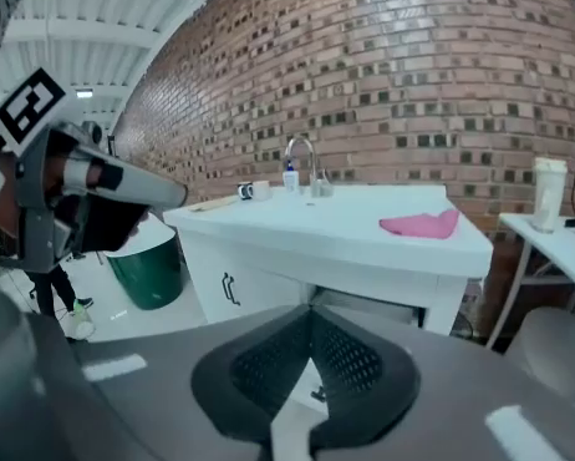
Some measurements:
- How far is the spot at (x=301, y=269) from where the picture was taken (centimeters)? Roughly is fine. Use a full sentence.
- The camera's distance to the spot at (x=301, y=269) comes out to 42 cm.
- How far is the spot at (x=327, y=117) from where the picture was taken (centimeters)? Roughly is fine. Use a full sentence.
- The camera's distance to the spot at (x=327, y=117) comes out to 69 cm.
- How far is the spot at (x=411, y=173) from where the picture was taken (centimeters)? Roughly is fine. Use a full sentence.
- The camera's distance to the spot at (x=411, y=173) comes out to 59 cm.
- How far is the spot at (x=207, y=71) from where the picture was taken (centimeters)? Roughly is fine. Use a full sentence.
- The camera's distance to the spot at (x=207, y=71) comes out to 100 cm.
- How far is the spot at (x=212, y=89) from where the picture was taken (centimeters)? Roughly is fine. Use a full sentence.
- The camera's distance to the spot at (x=212, y=89) comes out to 102 cm.
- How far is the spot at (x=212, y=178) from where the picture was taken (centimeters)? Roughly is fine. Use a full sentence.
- The camera's distance to the spot at (x=212, y=178) comes out to 127 cm.
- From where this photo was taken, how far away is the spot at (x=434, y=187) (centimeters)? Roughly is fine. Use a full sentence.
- The camera's distance to the spot at (x=434, y=187) comes out to 54 cm.
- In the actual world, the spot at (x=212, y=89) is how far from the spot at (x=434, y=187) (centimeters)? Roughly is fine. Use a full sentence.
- In the real scene, the spot at (x=212, y=89) and the spot at (x=434, y=187) are separated by 139 cm, point to point.
